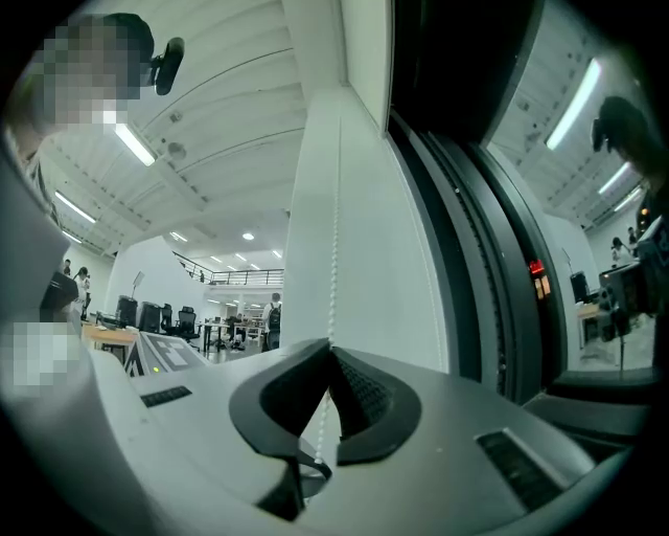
Has the spot at (417, 285) got more than 43 centimeters of space between it and the camera?
no

Compute the depth of the spot at (440, 325) in camera coordinates. Use cm. Leave out the unit.
19.7

Camera-to-spot at (462, 328) range? Use cm. Leave out the unit.
16.6

Looking at this photo, what's the depth of the spot at (190, 196)? Use cm. Leave out the unit.
155.9

The spot at (315, 252) — depth? Use cm. Leave out the unit.
25.9

Compare the spot at (251, 139) with the spot at (382, 201): which one is closer to the camera?
spot at (382, 201)

Using depth, how far is the spot at (315, 252) from the spot at (462, 328)? Use cm. Leave out the unit.
24.3

